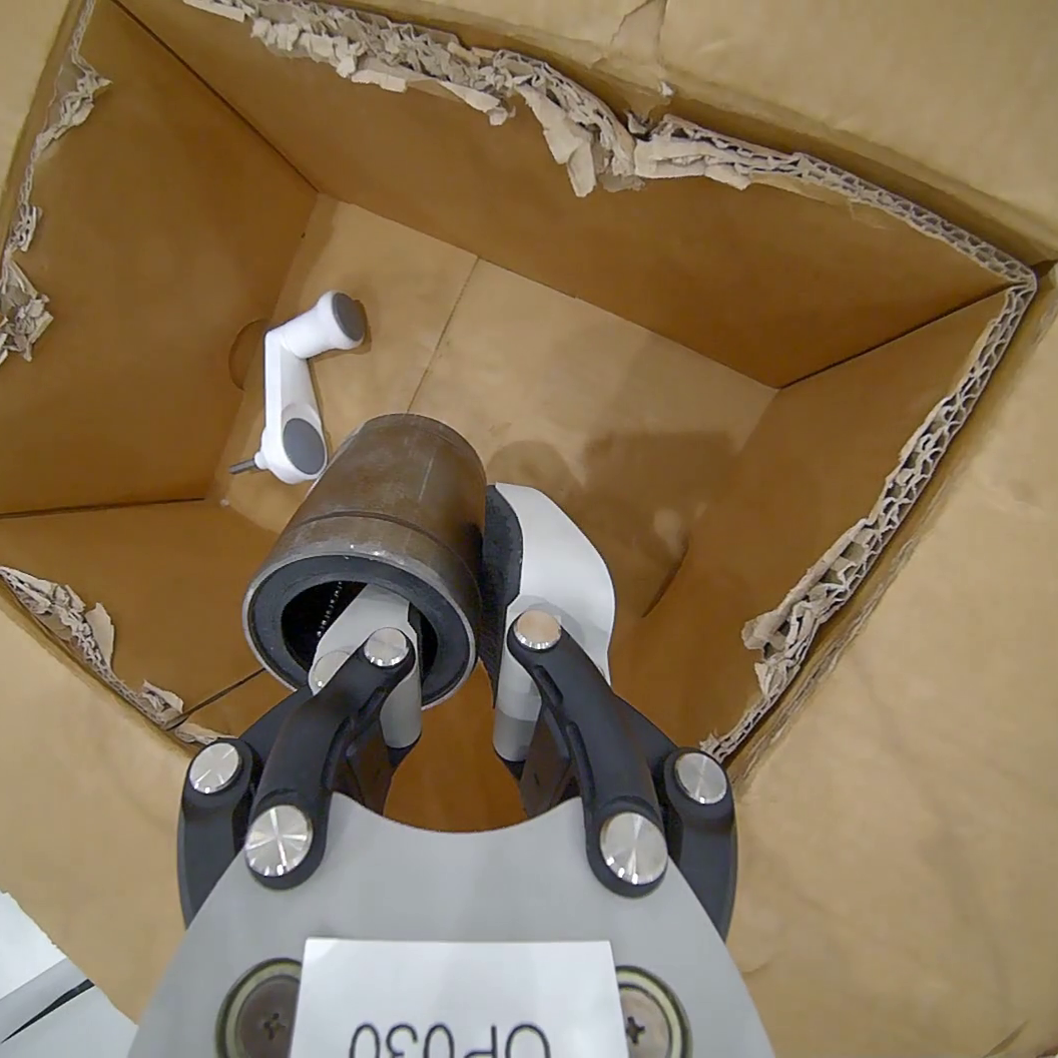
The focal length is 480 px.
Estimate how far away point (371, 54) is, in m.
0.12
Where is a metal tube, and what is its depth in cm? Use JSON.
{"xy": [381, 502], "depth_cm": 10.6}
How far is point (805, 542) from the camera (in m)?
0.14
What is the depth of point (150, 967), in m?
0.17
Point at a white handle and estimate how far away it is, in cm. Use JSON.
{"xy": [291, 389], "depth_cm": 28.5}
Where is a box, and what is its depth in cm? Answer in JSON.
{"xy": [763, 299], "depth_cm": 15.7}
